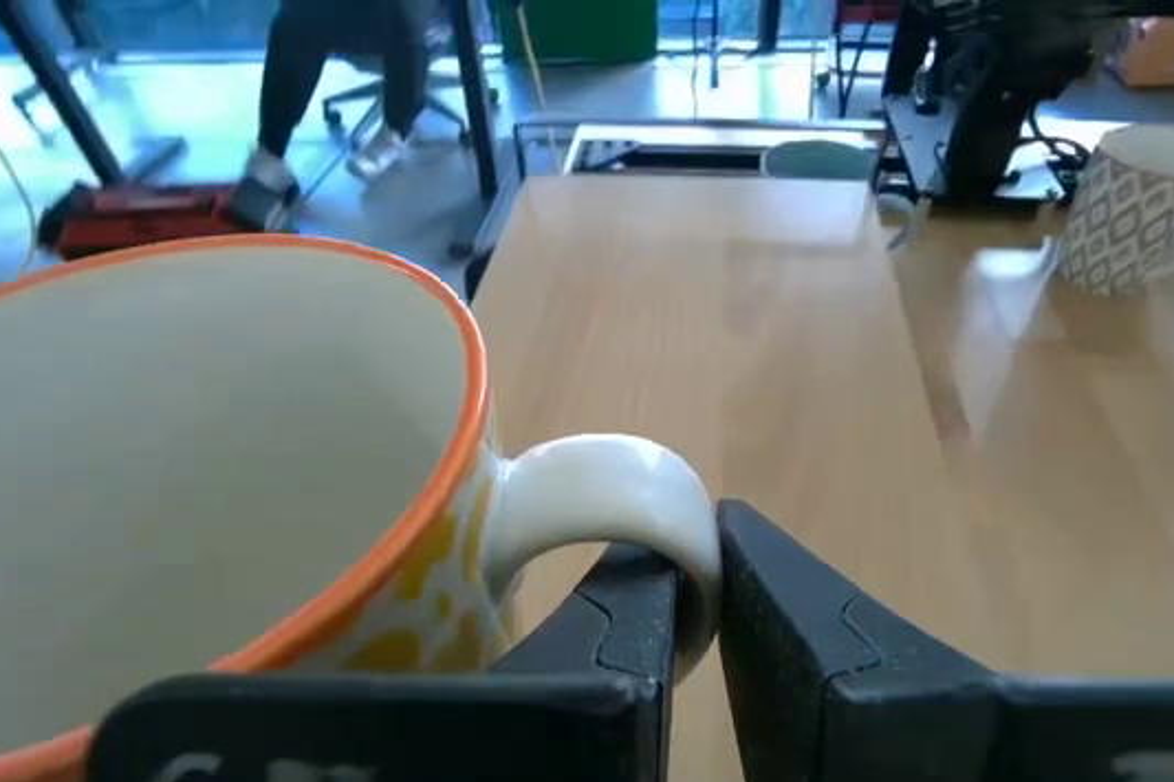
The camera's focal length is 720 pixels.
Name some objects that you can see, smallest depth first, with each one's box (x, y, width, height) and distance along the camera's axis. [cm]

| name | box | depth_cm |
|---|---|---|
| gray-green mug | [760, 139, 156, 112] | 54.9 |
| red tool bag | [37, 183, 221, 77] | 171.8 |
| office chair | [322, 24, 176, 126] | 236.9 |

